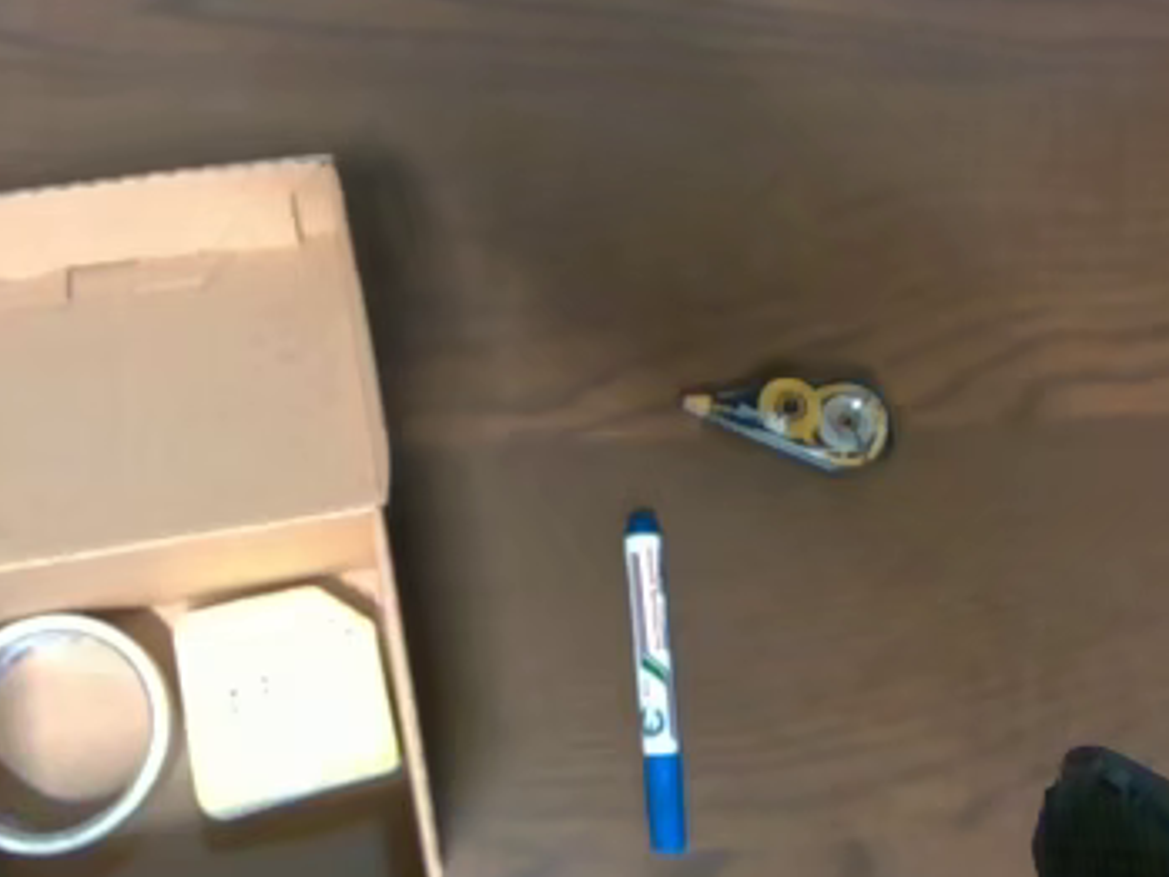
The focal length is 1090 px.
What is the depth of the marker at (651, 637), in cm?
46.0
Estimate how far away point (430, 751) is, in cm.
45.5
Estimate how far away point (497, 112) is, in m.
0.548
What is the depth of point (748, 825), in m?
0.455
